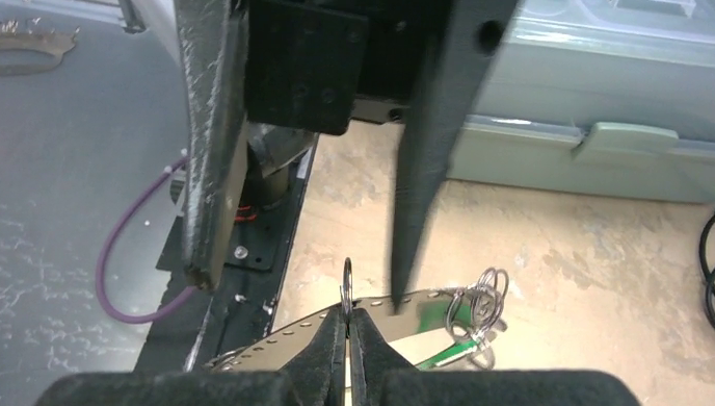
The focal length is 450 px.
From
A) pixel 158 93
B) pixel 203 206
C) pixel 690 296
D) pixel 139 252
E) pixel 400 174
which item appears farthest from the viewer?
pixel 158 93

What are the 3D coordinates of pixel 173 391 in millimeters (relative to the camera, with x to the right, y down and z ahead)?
(-14, 14, 33)

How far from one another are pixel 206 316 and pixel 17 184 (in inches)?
10.68

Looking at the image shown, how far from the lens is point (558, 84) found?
0.44m

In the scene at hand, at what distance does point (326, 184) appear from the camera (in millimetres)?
546

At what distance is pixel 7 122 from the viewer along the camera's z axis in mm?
541

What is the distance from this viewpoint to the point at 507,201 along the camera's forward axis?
1.838ft

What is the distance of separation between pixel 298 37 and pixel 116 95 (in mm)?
527

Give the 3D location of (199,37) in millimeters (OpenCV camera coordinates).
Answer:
(-42, -43, 120)

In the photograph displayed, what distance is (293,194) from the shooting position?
52.7 centimetres

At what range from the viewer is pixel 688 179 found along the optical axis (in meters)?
0.54

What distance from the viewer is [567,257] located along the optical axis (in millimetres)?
523

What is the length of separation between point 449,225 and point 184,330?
308 mm

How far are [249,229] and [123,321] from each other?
151 millimetres

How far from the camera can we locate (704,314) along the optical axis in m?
0.50

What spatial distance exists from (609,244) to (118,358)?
545mm

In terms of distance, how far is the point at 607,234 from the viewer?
548 mm

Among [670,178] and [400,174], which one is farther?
[670,178]

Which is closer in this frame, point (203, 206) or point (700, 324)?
point (203, 206)

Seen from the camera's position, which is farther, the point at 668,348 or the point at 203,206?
the point at 668,348

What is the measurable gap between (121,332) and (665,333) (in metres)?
0.56

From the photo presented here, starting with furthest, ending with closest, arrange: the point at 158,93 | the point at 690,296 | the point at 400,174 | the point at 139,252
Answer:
1. the point at 158,93
2. the point at 690,296
3. the point at 139,252
4. the point at 400,174

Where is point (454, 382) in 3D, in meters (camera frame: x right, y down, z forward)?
(0.008, 0.014, 0.035)
